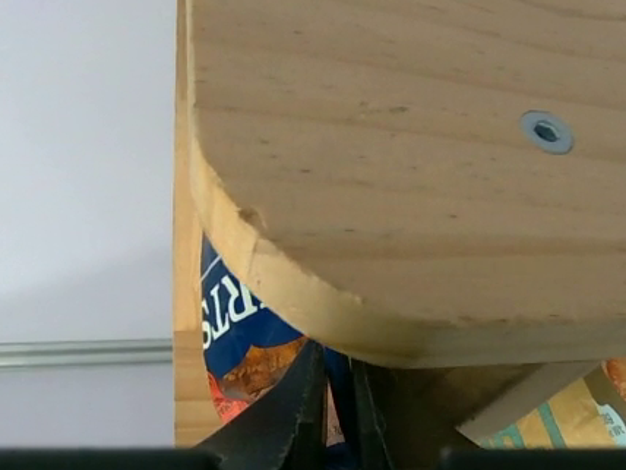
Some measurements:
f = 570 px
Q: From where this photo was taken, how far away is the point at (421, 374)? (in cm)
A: About 11.2 centimetres.
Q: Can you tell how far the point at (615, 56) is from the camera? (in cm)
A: Estimated at 11.6 centimetres.
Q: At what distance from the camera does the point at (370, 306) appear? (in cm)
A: Approximately 7.1 centimetres.
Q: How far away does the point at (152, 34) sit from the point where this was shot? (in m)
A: I'd estimate 0.426 metres.
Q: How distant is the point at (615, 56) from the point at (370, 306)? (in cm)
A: ~8.4 centimetres
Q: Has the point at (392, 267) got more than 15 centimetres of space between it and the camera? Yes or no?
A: No.
